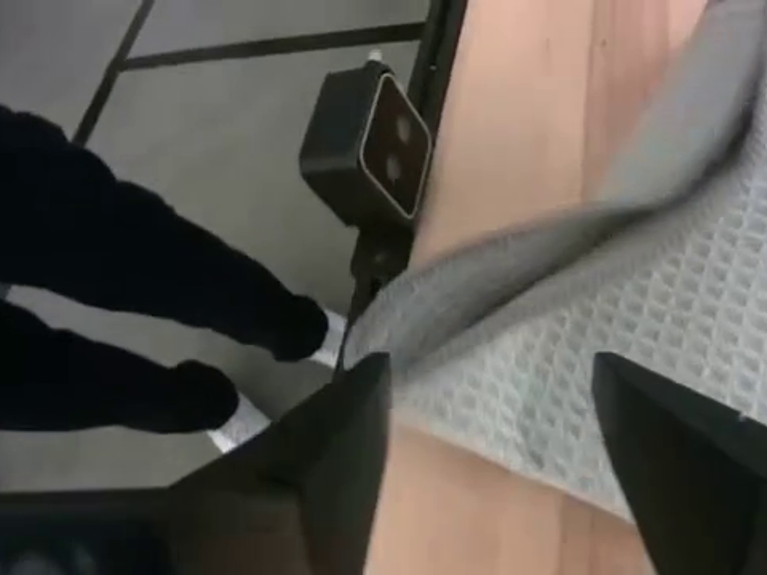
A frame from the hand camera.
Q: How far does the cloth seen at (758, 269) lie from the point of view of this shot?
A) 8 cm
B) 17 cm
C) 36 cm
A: B
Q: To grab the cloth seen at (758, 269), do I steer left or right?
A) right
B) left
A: A
